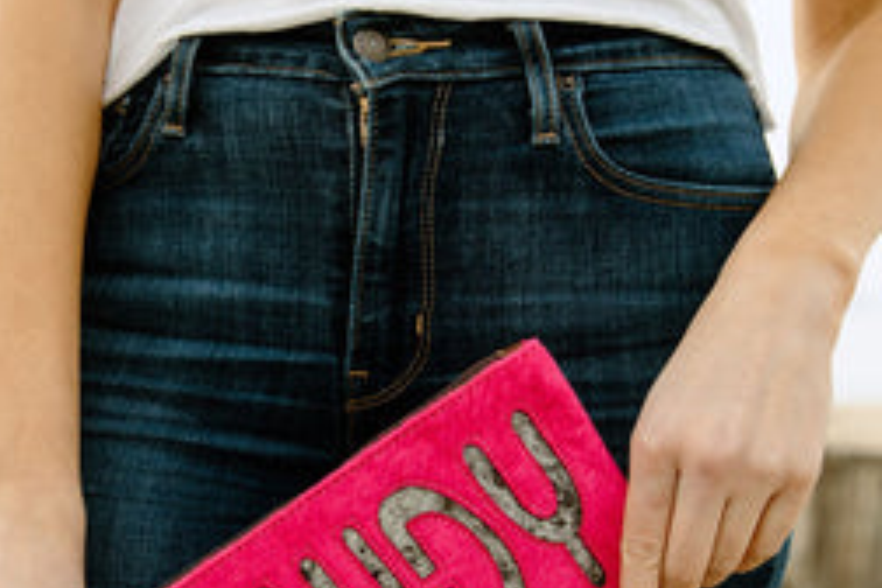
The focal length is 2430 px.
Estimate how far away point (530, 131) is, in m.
1.078
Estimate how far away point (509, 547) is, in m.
1.087
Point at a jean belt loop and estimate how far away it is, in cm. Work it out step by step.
Position in the image: (540, 82)
Endpoints: (526, 19), (551, 145)
Span in the image = sqrt((551 - 526)^2 + (145 - 19)^2) = 128 px
Real span: about 5.7 cm
Depth = focal length * real span / span in the image = 2430 * 5.7 / 128 = 108.2 cm
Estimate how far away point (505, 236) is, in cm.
108.3
